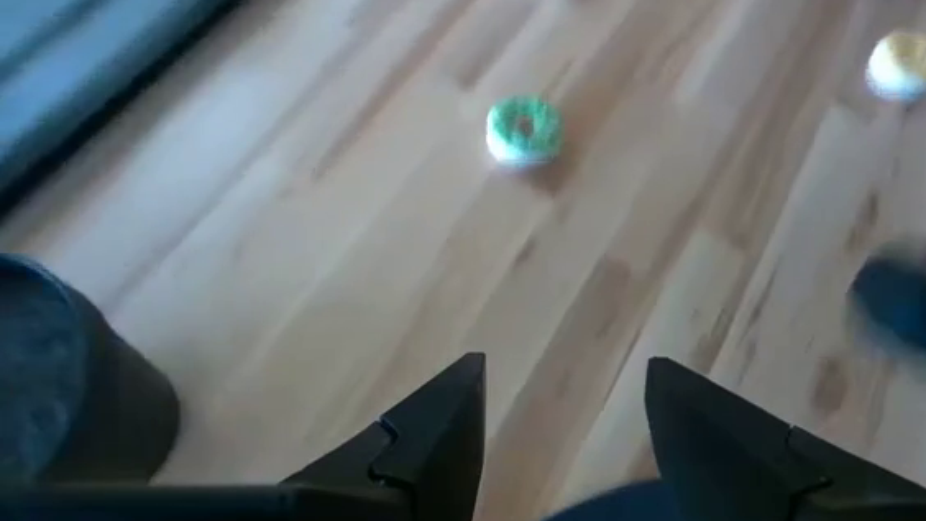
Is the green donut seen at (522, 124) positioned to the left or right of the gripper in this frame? left
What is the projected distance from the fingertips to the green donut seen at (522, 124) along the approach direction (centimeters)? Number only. 26.5
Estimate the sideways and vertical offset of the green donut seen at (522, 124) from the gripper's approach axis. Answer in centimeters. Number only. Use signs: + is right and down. -1.5, -3.9
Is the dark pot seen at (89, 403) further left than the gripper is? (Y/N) Y
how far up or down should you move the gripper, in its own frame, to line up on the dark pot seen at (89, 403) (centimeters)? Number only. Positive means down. 5.2
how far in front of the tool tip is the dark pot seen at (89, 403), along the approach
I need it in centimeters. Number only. 7.4
